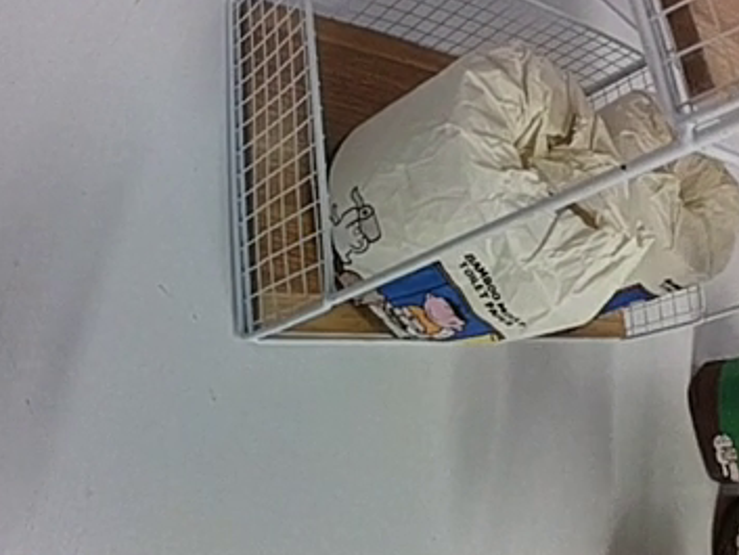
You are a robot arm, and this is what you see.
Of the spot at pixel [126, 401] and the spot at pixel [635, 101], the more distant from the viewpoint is the spot at pixel [635, 101].
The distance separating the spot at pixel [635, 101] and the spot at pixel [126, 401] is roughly 30.2 cm.
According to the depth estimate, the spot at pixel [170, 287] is 32.5 cm from the camera.
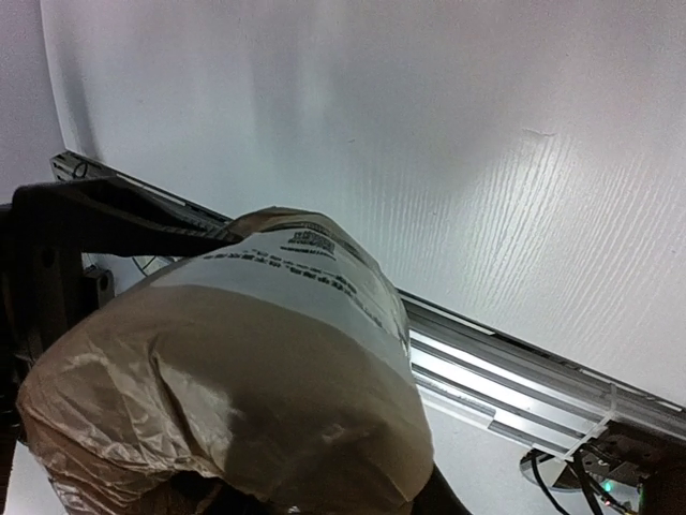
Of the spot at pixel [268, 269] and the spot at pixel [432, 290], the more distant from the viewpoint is the spot at pixel [432, 290].
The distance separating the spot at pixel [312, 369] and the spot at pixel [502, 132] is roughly 17.8 cm.
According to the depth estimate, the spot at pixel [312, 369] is 7.1 cm from the camera.
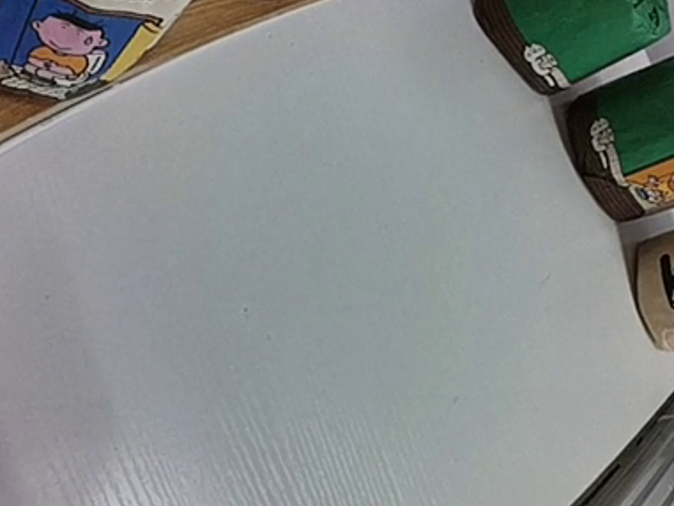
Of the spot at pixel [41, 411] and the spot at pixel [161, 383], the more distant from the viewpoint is the spot at pixel [161, 383].
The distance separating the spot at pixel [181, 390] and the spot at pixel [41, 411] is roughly 5.8 cm.
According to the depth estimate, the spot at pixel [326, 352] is 27.7 cm from the camera.
